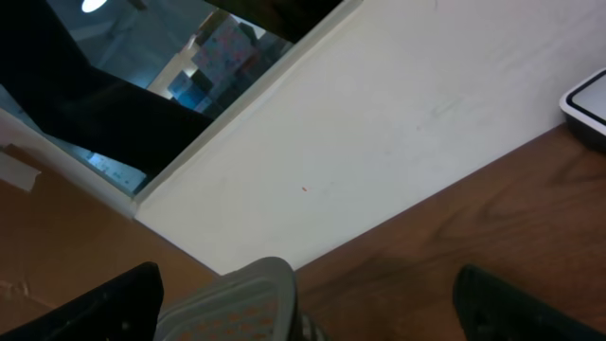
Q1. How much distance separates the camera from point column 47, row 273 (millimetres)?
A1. 500 mm

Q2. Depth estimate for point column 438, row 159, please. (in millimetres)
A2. 557 mm

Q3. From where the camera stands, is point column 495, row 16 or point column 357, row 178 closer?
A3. Point column 495, row 16

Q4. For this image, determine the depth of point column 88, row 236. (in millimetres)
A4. 577 mm

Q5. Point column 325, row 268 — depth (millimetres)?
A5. 667 mm

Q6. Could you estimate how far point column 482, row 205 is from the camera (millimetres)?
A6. 506 mm

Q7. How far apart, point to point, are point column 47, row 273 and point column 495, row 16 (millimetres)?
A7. 795 mm

